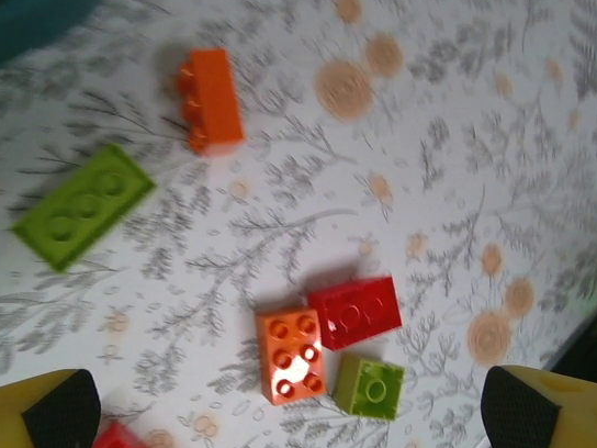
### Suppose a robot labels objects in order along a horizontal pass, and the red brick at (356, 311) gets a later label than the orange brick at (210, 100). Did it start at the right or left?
left

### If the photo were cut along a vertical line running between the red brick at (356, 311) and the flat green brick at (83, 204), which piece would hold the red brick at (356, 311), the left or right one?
right

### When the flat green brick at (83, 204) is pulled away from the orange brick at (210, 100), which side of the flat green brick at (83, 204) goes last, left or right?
right

